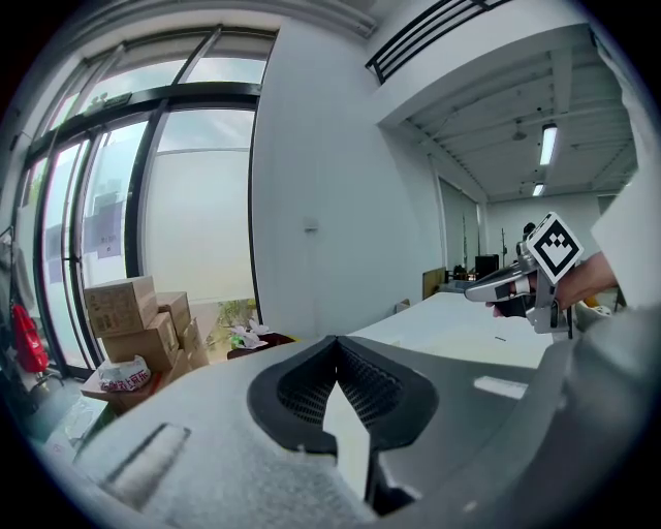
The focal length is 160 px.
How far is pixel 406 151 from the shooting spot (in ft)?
5.06

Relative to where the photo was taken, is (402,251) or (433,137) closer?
(402,251)

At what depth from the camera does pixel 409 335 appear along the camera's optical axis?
0.47 m

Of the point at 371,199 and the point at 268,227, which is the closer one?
the point at 268,227

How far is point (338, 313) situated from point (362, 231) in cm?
66.6

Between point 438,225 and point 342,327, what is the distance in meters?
1.85

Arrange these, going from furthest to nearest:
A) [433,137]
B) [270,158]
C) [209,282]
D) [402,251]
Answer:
1. [433,137]
2. [402,251]
3. [209,282]
4. [270,158]

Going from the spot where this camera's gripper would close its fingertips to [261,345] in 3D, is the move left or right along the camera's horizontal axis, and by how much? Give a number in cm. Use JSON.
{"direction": "left", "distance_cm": 16.3}

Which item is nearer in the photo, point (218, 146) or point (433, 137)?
point (218, 146)

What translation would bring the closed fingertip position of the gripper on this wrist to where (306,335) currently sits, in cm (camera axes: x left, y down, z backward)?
(19.8, 45.6, -90.2)

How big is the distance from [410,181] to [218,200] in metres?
1.90

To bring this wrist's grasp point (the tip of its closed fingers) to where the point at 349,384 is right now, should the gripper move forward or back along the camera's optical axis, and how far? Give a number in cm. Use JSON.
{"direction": "back", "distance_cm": 2.5}

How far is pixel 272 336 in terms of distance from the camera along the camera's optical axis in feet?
1.17

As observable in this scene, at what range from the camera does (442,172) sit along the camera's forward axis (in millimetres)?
2149

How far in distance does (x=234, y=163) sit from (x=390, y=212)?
142.9 centimetres

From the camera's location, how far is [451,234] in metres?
2.42

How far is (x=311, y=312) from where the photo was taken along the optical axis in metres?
1.03

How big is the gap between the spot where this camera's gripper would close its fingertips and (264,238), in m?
0.90

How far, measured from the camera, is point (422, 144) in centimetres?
162.1

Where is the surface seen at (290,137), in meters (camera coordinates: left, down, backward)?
(0.305, -0.884, -0.918)

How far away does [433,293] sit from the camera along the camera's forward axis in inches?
69.87

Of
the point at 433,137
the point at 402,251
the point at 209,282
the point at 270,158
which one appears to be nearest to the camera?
the point at 270,158

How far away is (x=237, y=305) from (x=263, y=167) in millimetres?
1021

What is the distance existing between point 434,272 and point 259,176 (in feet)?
6.82

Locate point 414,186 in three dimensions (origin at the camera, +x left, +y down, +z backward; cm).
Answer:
(-94.4, -88.1, -159.7)

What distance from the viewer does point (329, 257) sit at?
1.10 m

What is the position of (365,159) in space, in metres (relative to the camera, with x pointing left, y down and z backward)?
(-0.281, -0.917, -1.236)
